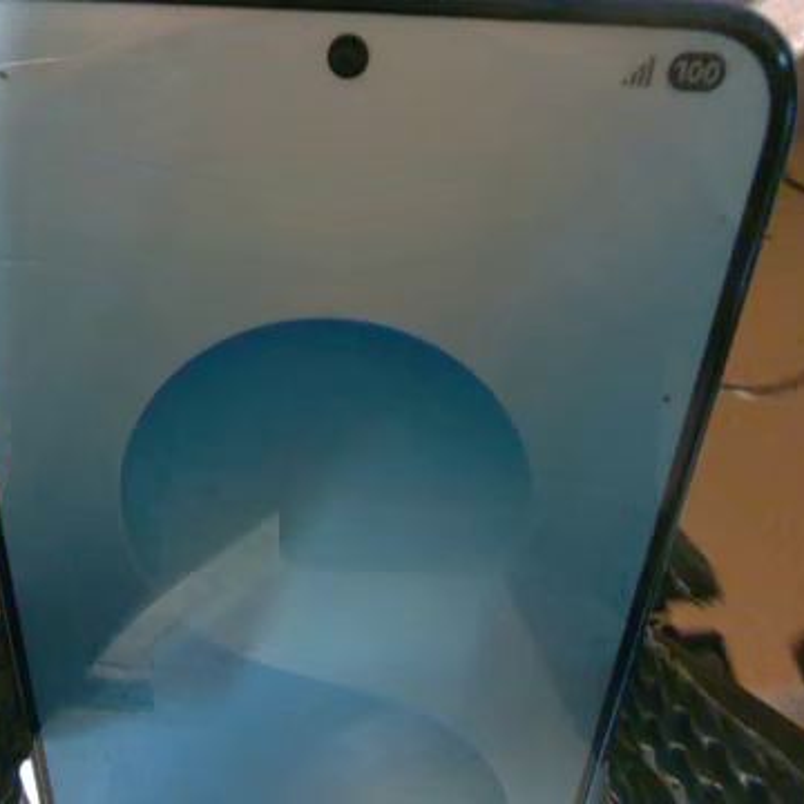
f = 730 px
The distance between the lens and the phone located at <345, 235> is 66 mm.
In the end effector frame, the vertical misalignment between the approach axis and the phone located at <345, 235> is 57 mm up.
